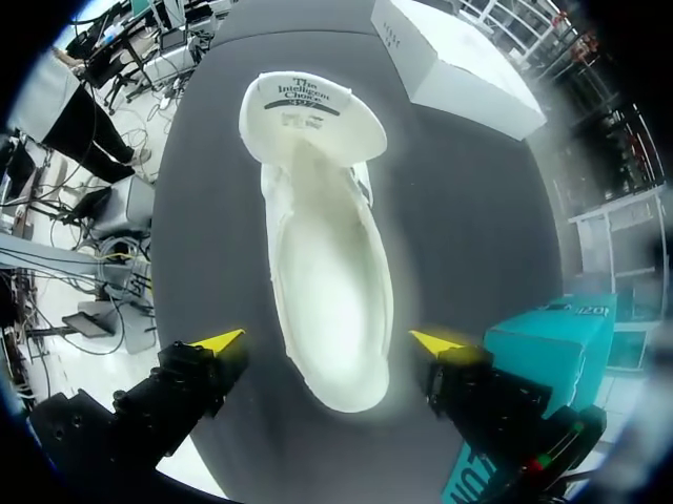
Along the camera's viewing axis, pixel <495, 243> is 0.25 metres out.
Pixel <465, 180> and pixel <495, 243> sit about 0.10 metres from each other.
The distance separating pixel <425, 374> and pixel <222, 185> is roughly 0.26 metres.
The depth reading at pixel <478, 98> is 0.22 metres.
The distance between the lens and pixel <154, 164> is 0.96 metres.
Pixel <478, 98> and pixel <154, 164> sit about 1.53 metres from each other.
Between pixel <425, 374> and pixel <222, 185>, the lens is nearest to pixel <425, 374>.
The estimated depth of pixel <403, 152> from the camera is 0.25 metres.
